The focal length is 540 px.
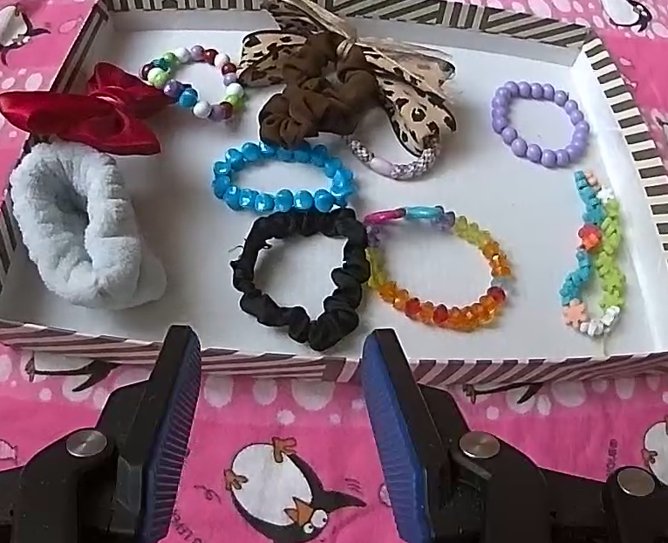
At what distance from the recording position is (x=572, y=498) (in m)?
0.077

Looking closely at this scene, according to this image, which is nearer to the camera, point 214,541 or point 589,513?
point 589,513

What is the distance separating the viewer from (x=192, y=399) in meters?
0.108

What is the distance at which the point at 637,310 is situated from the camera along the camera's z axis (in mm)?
255

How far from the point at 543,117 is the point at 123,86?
25.1 centimetres

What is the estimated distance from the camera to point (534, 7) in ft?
1.194

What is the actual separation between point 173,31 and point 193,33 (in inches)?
0.54

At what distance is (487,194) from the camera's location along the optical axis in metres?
0.279

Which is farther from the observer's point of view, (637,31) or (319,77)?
(637,31)

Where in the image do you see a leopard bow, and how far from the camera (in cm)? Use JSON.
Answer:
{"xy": [338, 79], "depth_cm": 28.4}

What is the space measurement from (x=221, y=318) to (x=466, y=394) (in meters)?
0.113

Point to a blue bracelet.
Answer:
(286, 180)

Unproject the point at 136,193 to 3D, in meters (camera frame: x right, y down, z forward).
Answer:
(-0.099, -0.039, 0.256)

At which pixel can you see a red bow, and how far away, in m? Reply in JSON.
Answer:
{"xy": [85, 110], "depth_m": 0.215}

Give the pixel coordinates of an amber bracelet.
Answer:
[439,271]

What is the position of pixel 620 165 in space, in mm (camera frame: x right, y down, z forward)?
(175, -59, 290)

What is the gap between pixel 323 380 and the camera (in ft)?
0.710

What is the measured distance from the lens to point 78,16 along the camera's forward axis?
320 mm

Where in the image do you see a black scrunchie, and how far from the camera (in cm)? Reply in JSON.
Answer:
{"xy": [299, 276], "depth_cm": 24.5}

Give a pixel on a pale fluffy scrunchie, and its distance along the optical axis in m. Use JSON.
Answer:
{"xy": [85, 228], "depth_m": 0.214}

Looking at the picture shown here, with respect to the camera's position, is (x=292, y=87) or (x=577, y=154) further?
(x=577, y=154)

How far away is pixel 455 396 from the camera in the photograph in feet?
0.746

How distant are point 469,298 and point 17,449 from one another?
0.215 m
